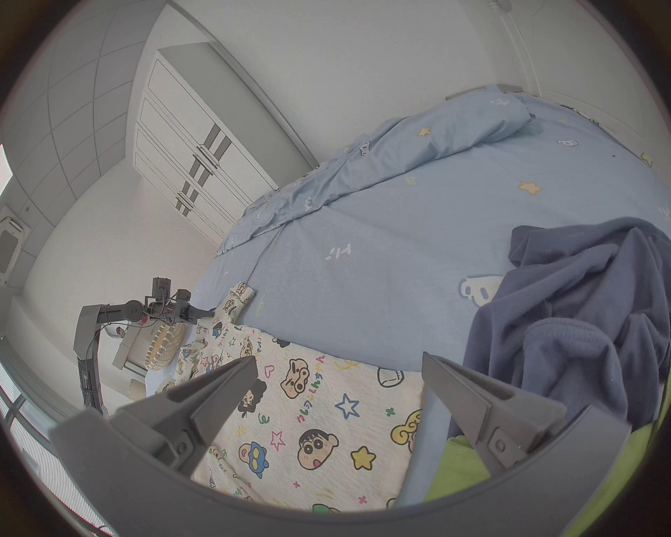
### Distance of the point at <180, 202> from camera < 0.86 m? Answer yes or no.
No.

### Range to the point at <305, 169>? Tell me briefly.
It's roughly 1.44 m from the lens.

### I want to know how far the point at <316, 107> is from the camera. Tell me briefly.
I'd say 1.09 m.

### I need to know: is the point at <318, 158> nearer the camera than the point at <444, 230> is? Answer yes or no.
No.

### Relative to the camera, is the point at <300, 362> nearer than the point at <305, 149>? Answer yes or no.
Yes.

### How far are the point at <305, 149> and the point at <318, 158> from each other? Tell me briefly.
Close to 0.13 m.

